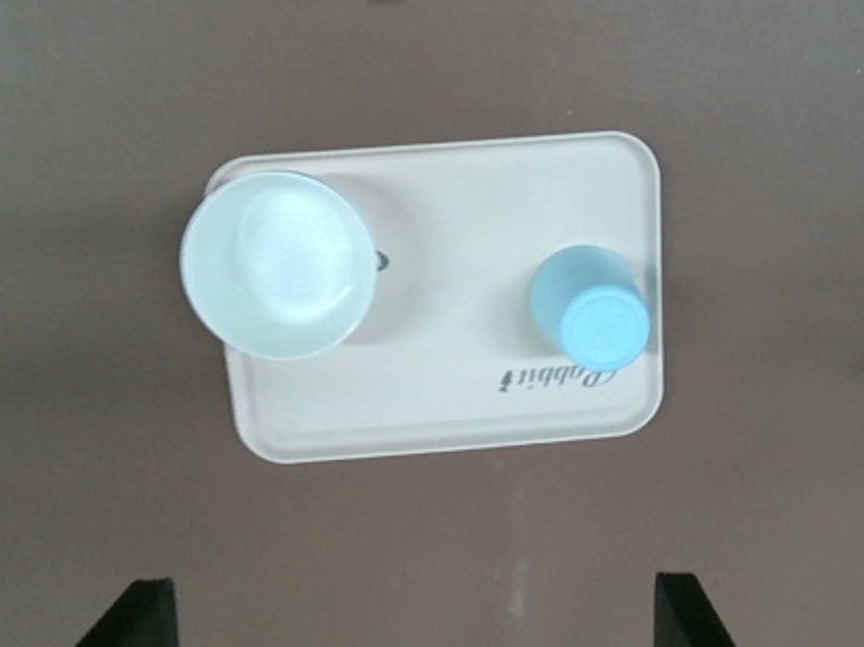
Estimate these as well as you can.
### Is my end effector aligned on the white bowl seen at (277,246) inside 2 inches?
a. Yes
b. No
b.

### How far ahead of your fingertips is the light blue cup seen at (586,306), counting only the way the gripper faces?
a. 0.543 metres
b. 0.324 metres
b.

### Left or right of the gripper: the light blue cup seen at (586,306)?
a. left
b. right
b.

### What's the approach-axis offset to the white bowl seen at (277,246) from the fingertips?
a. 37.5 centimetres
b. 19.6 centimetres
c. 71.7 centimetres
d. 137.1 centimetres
a.

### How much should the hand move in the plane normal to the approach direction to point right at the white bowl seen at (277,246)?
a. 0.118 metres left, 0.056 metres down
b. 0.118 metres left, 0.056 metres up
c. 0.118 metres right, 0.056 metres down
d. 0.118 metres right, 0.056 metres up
b.

